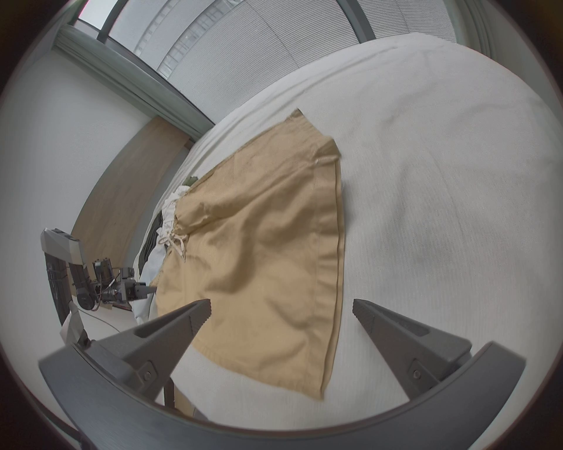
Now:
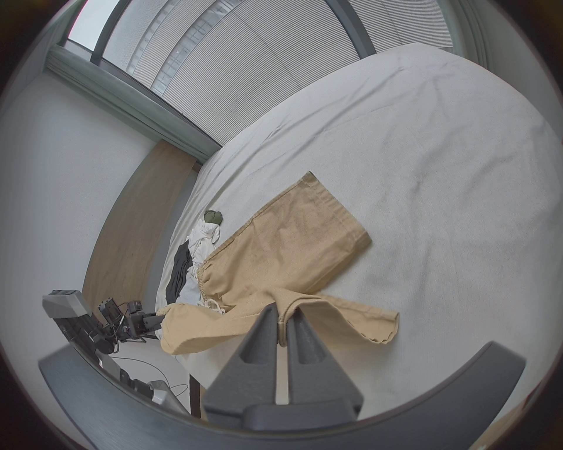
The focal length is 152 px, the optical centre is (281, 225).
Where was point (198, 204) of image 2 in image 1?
[183, 174]
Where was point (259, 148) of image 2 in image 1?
[246, 115]
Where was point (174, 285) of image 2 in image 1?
[144, 251]
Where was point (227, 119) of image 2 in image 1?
[224, 97]
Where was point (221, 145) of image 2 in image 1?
[215, 123]
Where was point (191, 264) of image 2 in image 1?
[162, 225]
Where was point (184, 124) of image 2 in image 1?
[181, 100]
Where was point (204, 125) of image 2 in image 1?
[200, 102]
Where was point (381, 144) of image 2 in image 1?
[360, 89]
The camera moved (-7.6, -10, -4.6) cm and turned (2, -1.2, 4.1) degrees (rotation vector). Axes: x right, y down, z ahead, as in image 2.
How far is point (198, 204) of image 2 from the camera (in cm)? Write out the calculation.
Same point in image 1: (183, 174)
Lens distortion: too large to triangulate
Depth by eye: about 83.5 cm
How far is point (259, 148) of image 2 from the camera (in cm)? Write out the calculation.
Same point in image 1: (246, 115)
Lens distortion: too large to triangulate
Depth by eye: about 62.2 cm
